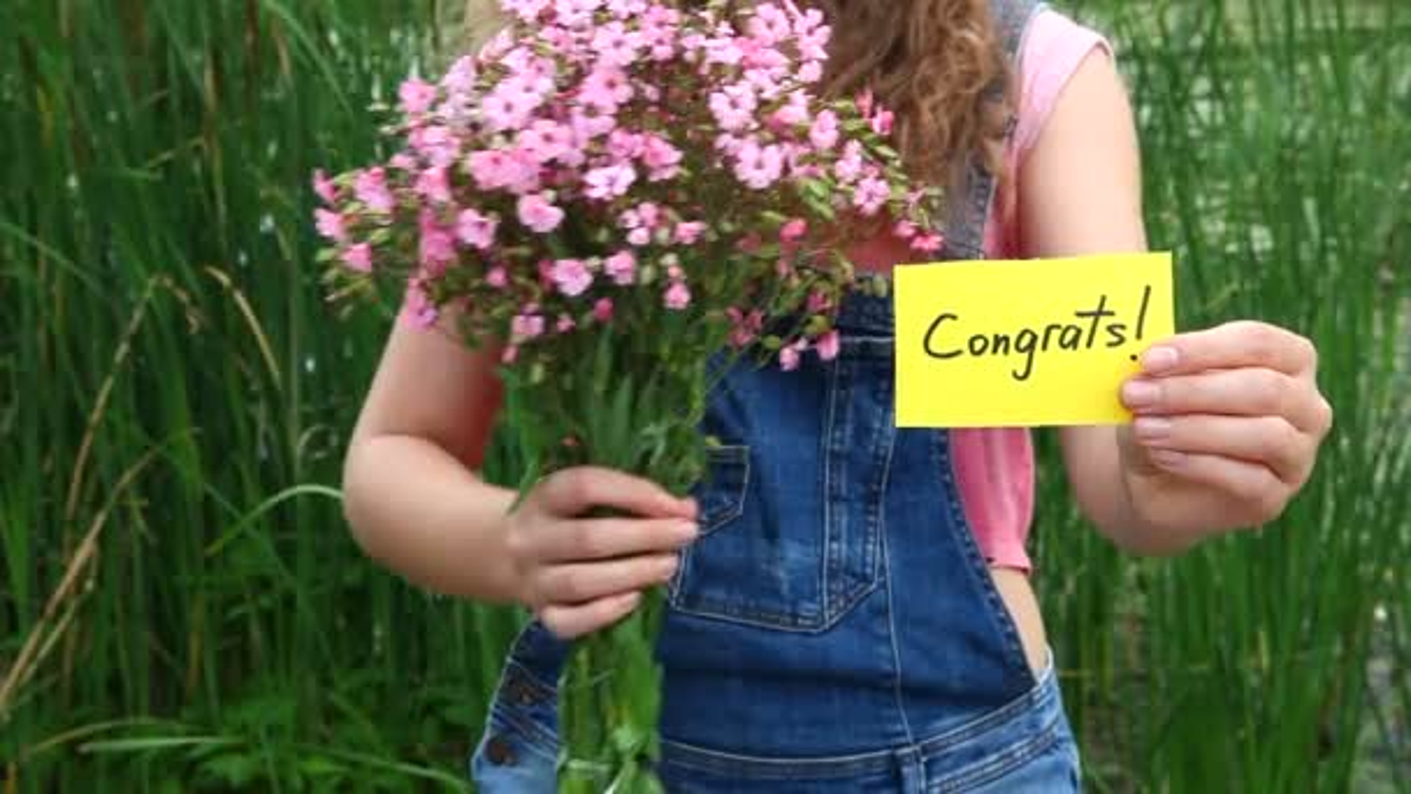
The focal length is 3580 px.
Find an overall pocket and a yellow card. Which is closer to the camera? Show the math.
Overall pocket: at (792, 495), depth: about 195.1 cm
Yellow card: at (1026, 340), depth: about 172.0 cm
Depths: 172.0 < 195.1
Closer to the camera: yellow card
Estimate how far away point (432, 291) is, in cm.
166.1
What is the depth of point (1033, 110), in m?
2.018
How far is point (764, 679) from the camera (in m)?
1.950
